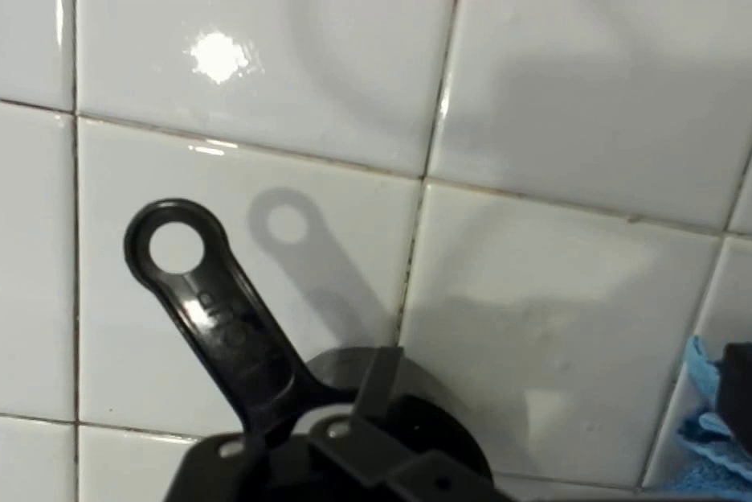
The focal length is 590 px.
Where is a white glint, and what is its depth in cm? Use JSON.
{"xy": [221, 59], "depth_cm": 18.2}
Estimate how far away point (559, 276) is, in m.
0.213
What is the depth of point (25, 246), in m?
0.197
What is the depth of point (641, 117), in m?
0.197
